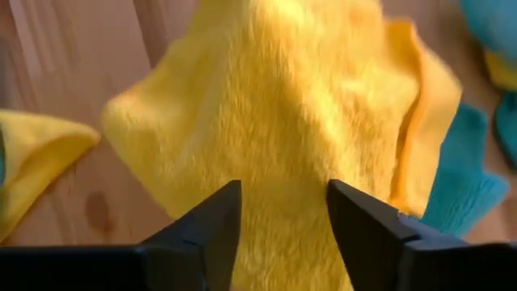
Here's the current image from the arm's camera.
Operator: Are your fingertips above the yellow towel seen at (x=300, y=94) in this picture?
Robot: no
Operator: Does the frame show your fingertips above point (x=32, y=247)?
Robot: yes
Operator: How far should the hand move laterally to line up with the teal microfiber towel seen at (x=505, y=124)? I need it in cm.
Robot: 16.4 centimeters to the right
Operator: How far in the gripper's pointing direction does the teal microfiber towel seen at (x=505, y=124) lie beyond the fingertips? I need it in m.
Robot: 0.086 meters
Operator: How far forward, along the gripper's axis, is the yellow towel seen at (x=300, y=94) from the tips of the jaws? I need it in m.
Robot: 0.013 meters
